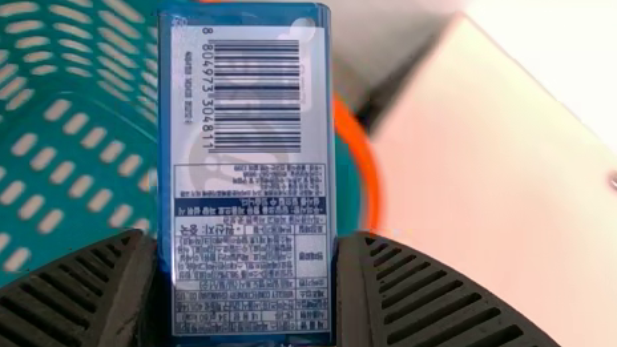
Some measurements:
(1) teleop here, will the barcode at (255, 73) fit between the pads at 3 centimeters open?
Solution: Yes
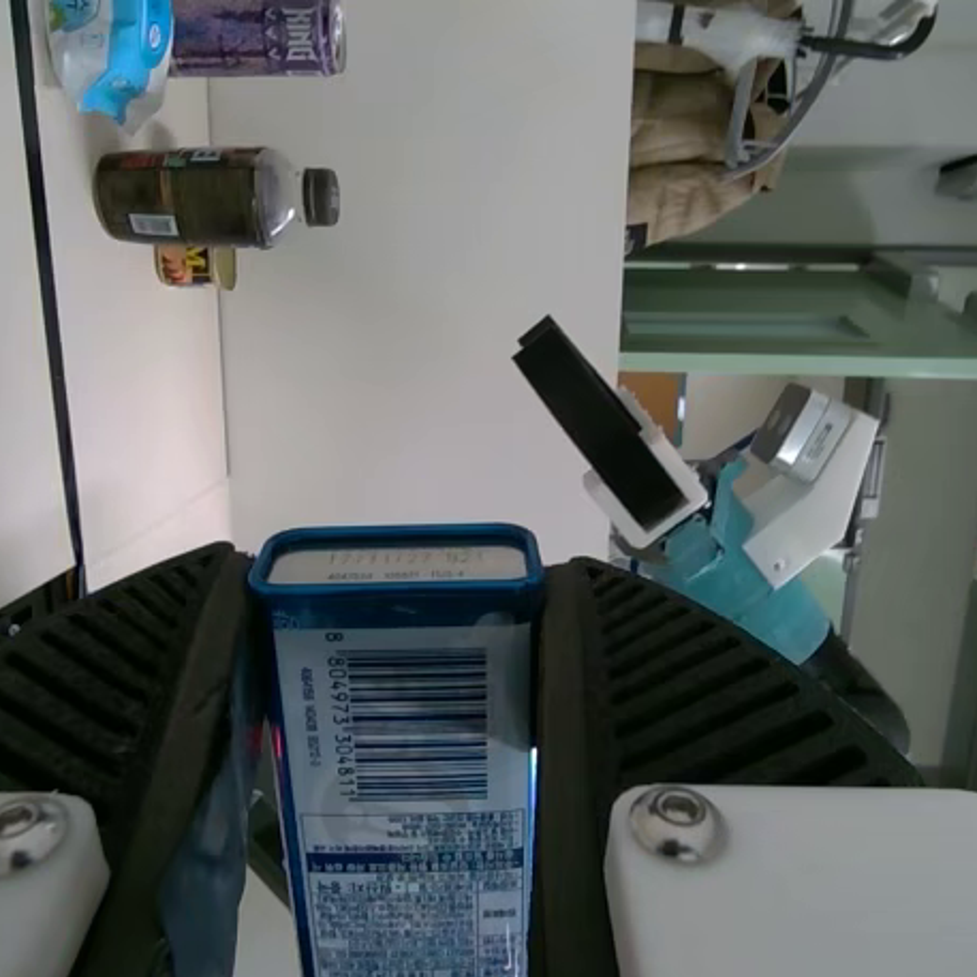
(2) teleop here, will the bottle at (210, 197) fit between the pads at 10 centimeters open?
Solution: Yes
